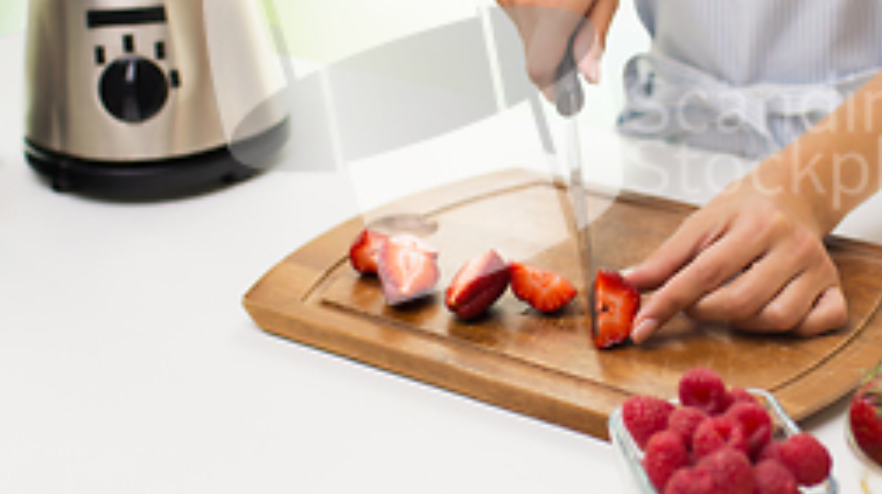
Prompt: Estimate the distance from the camera to the kitchen knife. No need to be exact.
Response: The distance between the lens and the kitchen knife is 1279 mm.

Prompt: What's the range from the camera to point x=99, y=439? No need to be exact.
Response: From the viewpoint of this photo, point x=99, y=439 is 1062 mm away.

Prompt: How far is the kitchen knife near x=575, y=183 away from point x=348, y=471? No need to be exact.
Response: The distance of the kitchen knife near x=575, y=183 from point x=348, y=471 is about 300 mm.

Prompt: Is point x=558, y=36 at less than 510 mm from the camera?
Response: No

Prompt: Work out how far point x=348, y=471 is from the camera's viewpoint. No need to be exact.
Response: Measured from the camera, point x=348, y=471 is 1029 mm away.

Prompt: Say the depth of point x=530, y=397. No need to be exact.
Response: In this image, the depth of point x=530, y=397 is roughly 1070 mm.

